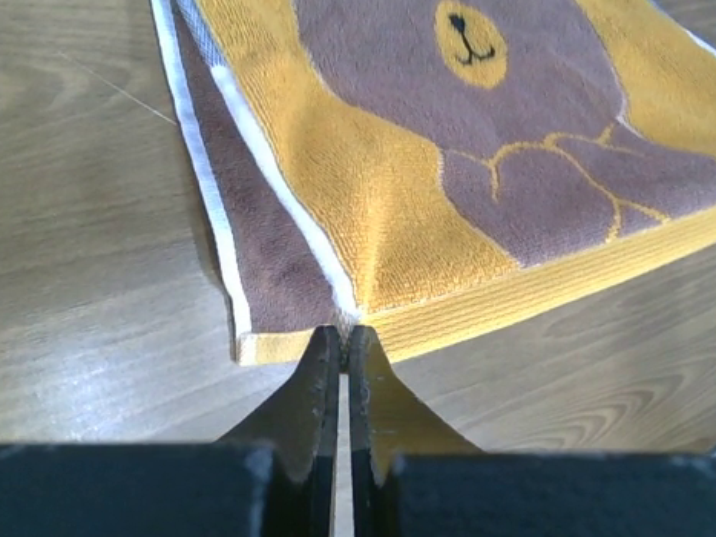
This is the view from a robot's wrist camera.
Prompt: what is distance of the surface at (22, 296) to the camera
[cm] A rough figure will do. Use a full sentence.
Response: The estimated depth of the surface at (22, 296) from the camera is 21cm.

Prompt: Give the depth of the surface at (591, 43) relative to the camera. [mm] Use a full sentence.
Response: From the viewpoint of this photo, the surface at (591, 43) is 293mm away.

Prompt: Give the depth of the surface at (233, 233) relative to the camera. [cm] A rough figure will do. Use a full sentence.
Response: In camera coordinates, the surface at (233, 233) has a depth of 24cm.

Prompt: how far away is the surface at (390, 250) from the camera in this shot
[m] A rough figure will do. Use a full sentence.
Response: The distance from the camera to the surface at (390, 250) is 0.17m.

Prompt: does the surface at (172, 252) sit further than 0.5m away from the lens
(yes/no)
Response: No.

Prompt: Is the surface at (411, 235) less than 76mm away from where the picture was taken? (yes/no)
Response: No.

